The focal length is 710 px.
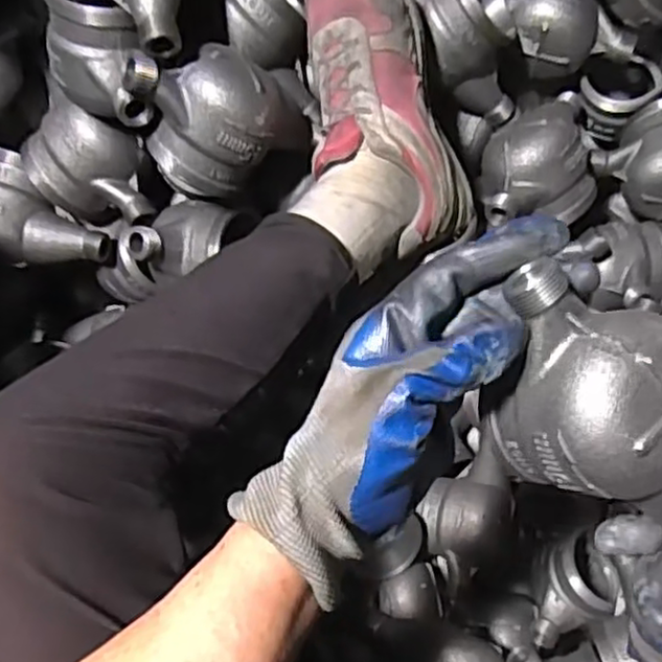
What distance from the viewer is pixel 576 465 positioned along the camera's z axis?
288 millimetres

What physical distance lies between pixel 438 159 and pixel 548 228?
10.24 inches

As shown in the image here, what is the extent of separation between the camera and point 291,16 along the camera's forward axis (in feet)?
1.847

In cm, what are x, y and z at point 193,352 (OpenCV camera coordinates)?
(-7.5, 1.4, 39.9)

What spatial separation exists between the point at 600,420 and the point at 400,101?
1.076 feet

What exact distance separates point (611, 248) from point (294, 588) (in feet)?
1.561

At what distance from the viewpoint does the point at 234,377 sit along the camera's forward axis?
0.410 metres

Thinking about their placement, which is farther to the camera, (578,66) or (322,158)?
(578,66)

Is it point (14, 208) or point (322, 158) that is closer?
point (322, 158)

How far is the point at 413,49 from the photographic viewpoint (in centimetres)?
55.3

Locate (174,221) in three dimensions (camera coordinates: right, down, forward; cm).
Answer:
(-12.3, -8.2, 58.6)

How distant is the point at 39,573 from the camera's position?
0.300 m

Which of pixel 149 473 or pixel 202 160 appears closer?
pixel 149 473

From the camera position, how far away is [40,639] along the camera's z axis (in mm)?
297

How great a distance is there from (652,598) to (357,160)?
1.125ft

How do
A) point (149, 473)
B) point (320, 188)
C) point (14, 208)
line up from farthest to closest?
point (14, 208) > point (320, 188) > point (149, 473)

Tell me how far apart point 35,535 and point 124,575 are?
0.043 meters

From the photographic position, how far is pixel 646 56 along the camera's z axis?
2.186ft

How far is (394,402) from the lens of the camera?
0.914 ft

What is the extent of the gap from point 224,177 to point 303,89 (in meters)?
0.124

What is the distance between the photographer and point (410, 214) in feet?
1.800

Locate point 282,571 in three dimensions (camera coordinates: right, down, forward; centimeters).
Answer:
(-2.0, 10.2, 29.0)

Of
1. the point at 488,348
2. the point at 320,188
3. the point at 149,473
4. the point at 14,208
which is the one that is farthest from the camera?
the point at 14,208
